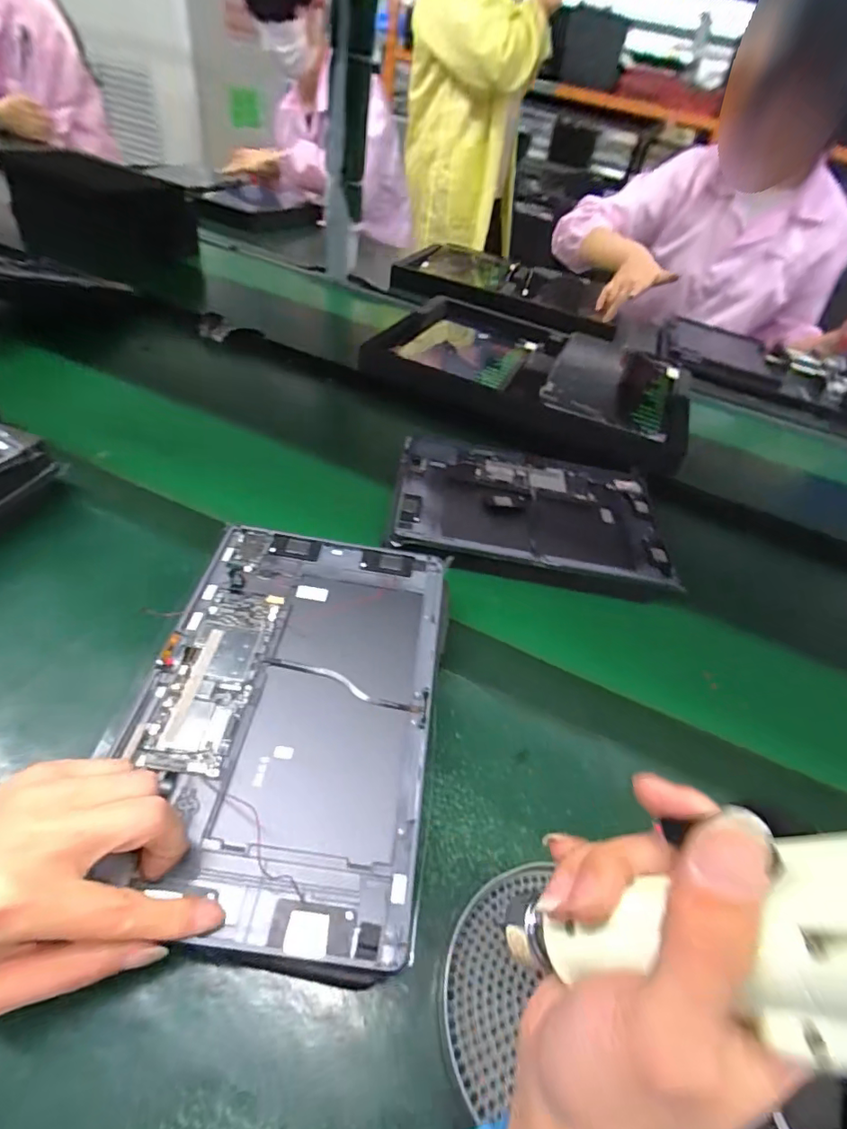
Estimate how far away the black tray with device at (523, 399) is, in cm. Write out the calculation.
Endpoints: (361, 345), (689, 438)
Actual size ≈ 49.8 cm
Apparent size = √((689 − 361)² + (438 − 345)²) = 341 px
Focal length ≈ 510 px
Depth = focal length × actual size ÷ apparent size = 510 × 49.8 ÷ 341 = 74.5 cm
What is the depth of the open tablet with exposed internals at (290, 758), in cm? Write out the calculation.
Endpoints: (270, 529), (270, 966)
Actual size ≈ 26.5 cm
Apparent size = 966 − 529 = 437 px
Depth = focal length × actual size ÷ apparent size = 510 × 26.5 ÷ 437 = 30.9 cm
